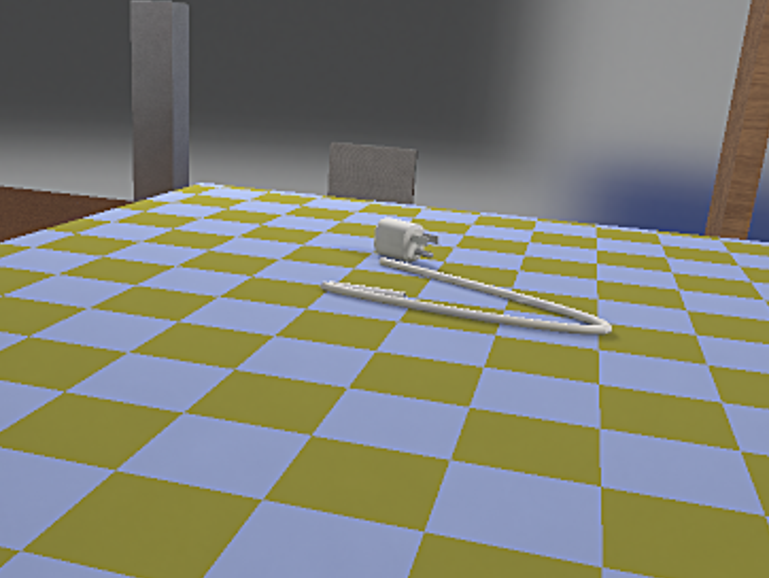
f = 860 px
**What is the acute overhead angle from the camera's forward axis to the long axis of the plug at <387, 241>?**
about 49 degrees

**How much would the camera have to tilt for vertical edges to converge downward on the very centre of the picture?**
about 75 degrees

